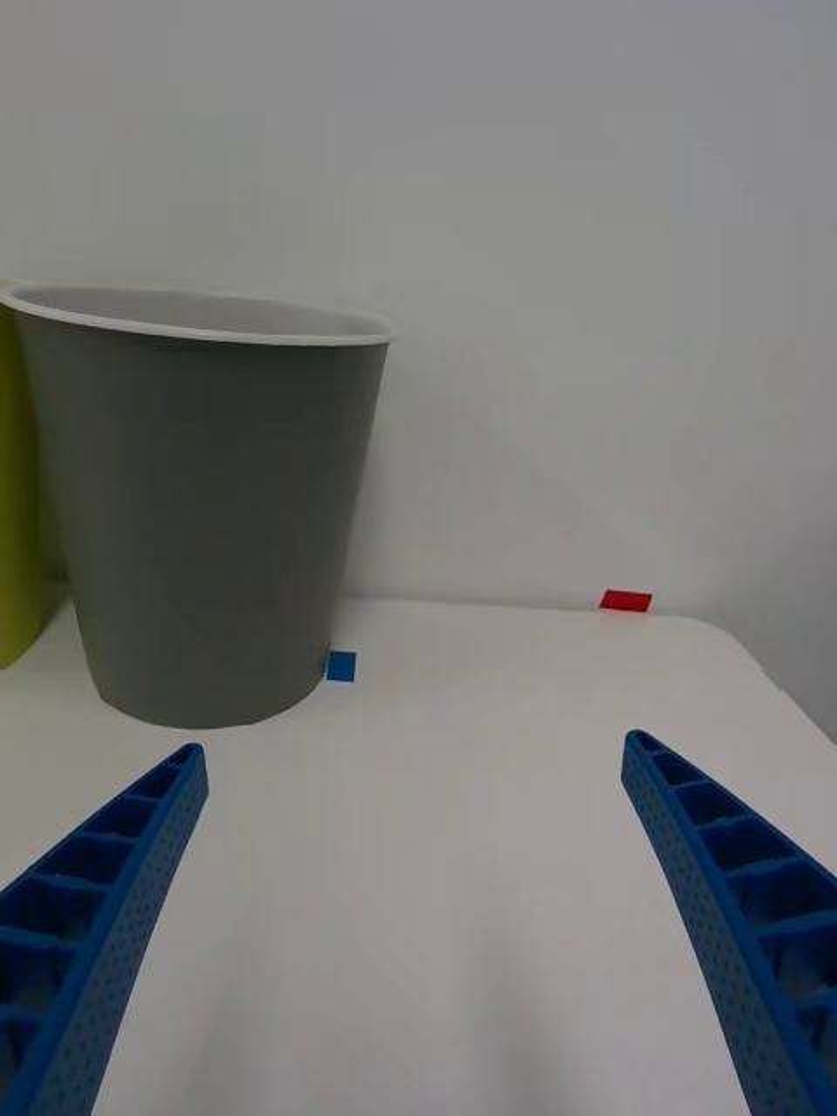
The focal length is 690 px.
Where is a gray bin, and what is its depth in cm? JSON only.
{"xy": [204, 494], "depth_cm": 33.6}
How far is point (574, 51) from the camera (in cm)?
42.7
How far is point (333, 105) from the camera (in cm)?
43.5
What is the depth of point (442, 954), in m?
0.29
